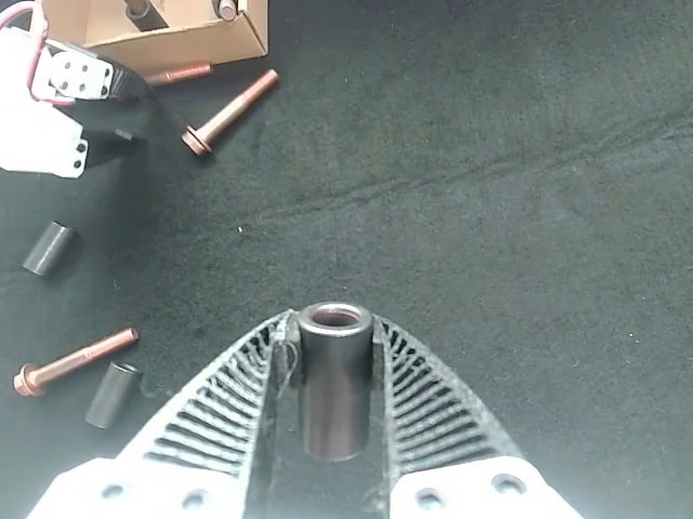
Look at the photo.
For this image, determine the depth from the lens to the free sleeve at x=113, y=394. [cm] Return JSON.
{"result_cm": 27.0}

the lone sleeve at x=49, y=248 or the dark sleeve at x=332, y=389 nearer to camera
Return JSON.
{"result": "dark sleeve"}

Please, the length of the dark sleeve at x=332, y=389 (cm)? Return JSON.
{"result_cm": 4.2}

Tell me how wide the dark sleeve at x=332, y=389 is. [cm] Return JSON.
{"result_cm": 1.8}

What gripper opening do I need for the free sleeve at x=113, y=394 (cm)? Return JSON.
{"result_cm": 1.6}

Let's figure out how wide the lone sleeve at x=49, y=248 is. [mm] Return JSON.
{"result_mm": 16}

